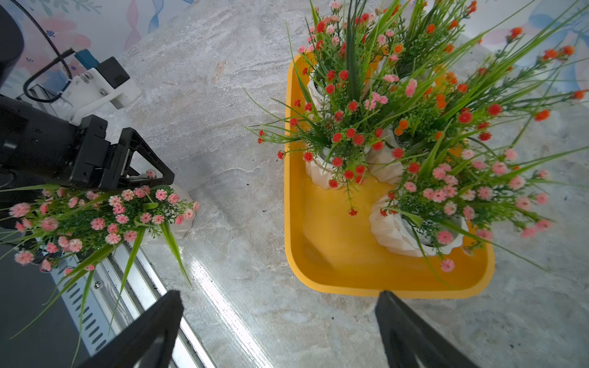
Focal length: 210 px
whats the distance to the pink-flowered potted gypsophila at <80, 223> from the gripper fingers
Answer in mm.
225 mm.

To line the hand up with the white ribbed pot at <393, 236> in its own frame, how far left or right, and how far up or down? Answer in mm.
148 mm to the right, then 94 mm down.

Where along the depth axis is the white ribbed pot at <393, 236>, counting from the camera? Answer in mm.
276 mm.

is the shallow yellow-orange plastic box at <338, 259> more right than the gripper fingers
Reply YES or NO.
YES.

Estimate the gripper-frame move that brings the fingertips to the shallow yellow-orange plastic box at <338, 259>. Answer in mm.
88 mm to the right, then 159 mm down, then 181 mm forward.

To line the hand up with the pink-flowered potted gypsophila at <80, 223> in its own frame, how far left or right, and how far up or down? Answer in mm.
199 mm to the left, then 34 mm down.

